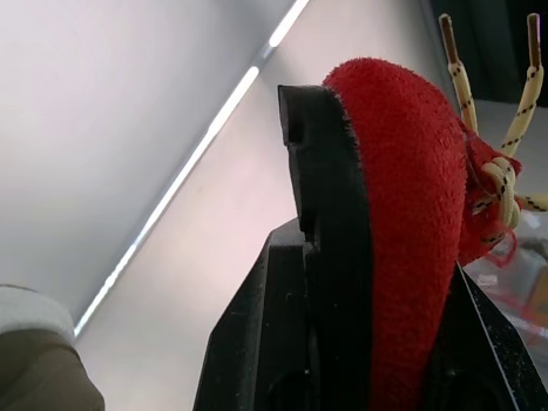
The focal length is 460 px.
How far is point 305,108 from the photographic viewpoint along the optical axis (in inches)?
2.96

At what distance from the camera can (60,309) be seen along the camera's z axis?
272 millimetres

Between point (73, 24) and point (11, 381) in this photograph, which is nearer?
point (11, 381)

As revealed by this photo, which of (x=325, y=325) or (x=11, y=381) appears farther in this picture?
(x=11, y=381)

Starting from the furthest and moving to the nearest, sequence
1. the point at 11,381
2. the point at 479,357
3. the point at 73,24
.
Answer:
the point at 73,24 → the point at 11,381 → the point at 479,357

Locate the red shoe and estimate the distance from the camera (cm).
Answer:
(407, 173), 6.2 cm

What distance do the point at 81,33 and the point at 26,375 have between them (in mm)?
810

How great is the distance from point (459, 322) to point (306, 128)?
0.121ft

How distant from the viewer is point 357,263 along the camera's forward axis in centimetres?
6.2

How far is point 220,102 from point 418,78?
1.134 m

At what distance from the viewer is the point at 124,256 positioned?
1.104m

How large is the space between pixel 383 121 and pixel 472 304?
1.22 inches

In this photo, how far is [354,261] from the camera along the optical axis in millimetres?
62

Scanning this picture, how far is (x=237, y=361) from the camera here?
2.46 inches

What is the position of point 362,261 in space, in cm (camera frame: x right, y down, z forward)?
(1.2, 0.7, 6.2)

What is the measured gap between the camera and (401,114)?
6.8 cm

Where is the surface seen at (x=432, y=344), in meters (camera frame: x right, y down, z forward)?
(0.022, 0.019, 0.062)

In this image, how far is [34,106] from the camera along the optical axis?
34.34 inches
